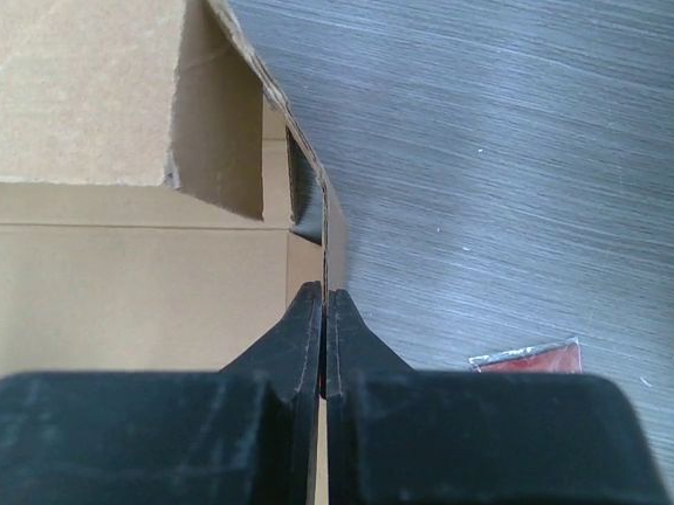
[INFO] depth to pixel (633, 144) (centimetres): 29.0
[INFO] range pixel (259, 330) to pixel (651, 313) (centimetres): 25.4
[INFO] pixel (392, 394) or pixel (105, 291) in front: pixel (392, 394)
[INFO] distance from pixel (111, 276) to pixel (661, 407) (centimetres): 37.1
[INFO] pixel (651, 313) camera range (centimetres): 29.3
